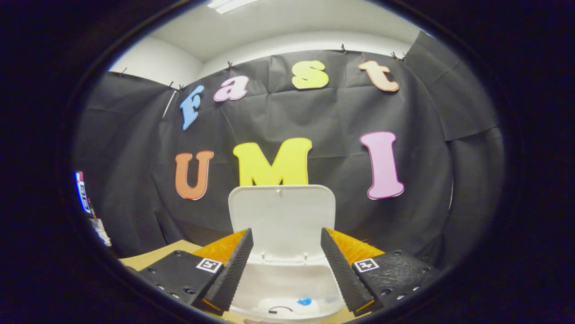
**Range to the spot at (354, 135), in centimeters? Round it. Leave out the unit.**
53

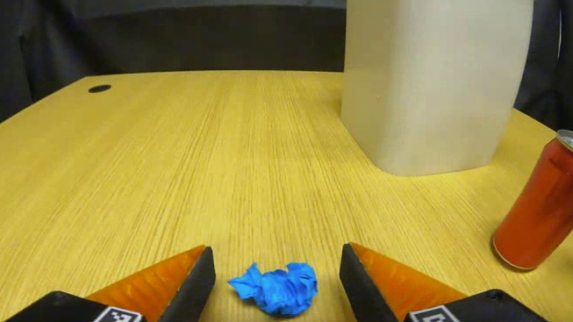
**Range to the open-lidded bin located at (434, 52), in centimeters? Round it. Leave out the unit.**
20

